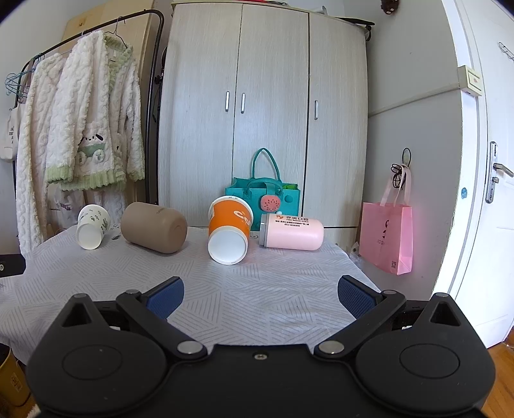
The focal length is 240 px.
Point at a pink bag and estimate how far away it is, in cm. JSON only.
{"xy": [386, 225], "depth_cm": 86.9}
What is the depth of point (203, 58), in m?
0.886
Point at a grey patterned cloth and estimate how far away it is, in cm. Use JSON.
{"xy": [279, 296], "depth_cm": 27.6}
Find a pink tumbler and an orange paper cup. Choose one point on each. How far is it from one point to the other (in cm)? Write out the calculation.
Pink tumbler: at (281, 231), depth ≈ 40.3 cm
Orange paper cup: at (231, 215), depth ≈ 37.8 cm
Offset in the image plane ≈ 8.6 cm
Depth offset = 40.3 - 37.8 = 2.5 cm
Total distance = √(offset in the image plane² + depth offset²) = √(8.6² + 2.5²) = 9.0 cm
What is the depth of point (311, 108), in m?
1.024
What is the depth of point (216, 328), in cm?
21.2
